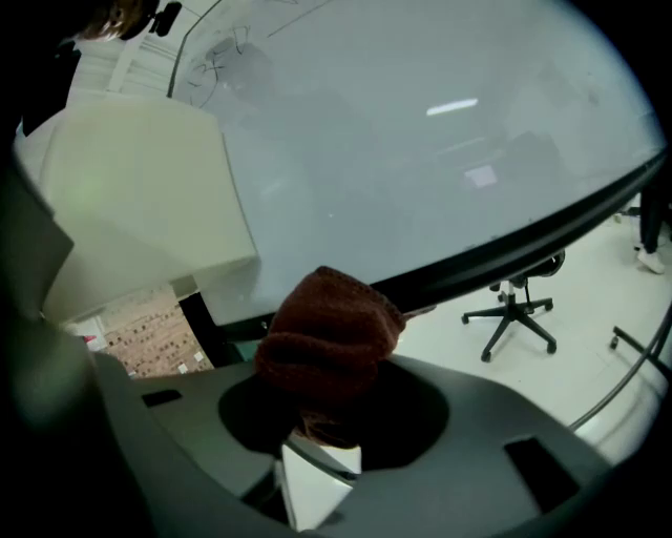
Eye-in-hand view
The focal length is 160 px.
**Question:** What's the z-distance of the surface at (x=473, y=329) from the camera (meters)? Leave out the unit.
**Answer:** 0.802

